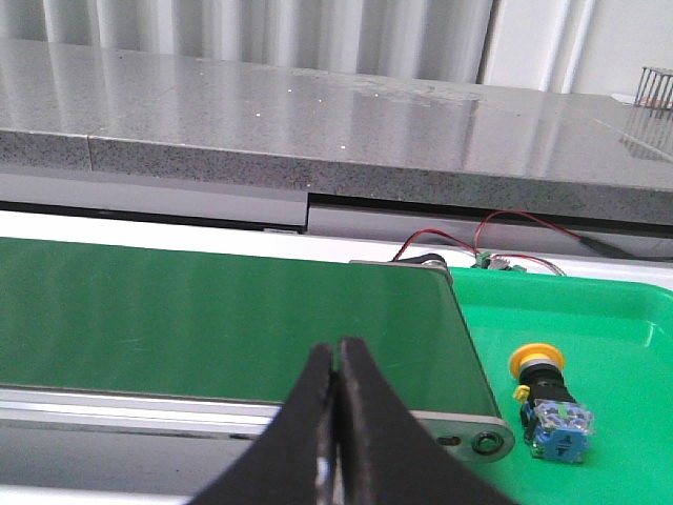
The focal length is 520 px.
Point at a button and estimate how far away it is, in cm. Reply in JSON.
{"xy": [550, 404], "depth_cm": 32.6}
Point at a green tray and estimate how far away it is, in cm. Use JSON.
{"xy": [619, 317], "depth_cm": 46.8}
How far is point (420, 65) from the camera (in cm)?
108.6
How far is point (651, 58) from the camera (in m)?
1.08
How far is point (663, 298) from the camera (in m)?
0.46
